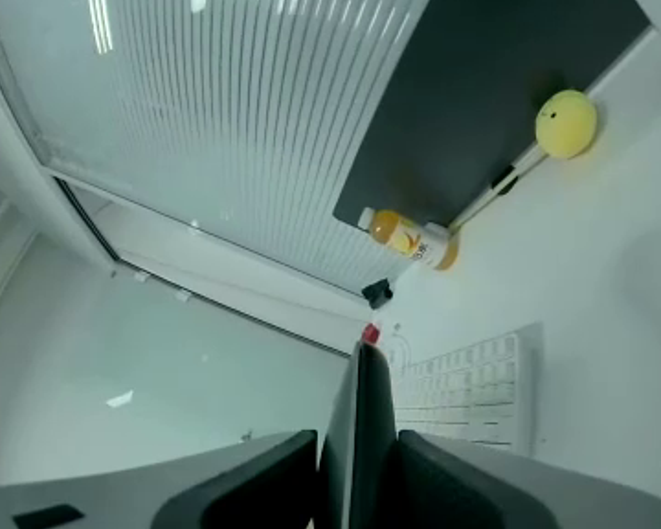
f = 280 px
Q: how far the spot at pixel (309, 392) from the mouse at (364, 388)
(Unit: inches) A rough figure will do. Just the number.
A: 66
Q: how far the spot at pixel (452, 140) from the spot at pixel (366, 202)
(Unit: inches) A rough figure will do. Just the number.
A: 8
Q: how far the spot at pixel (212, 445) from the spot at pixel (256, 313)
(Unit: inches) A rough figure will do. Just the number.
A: 34
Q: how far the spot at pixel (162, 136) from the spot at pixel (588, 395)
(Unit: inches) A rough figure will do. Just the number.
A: 34
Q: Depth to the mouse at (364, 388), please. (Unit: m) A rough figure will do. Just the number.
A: 0.11
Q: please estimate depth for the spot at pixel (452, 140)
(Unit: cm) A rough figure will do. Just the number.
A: 38
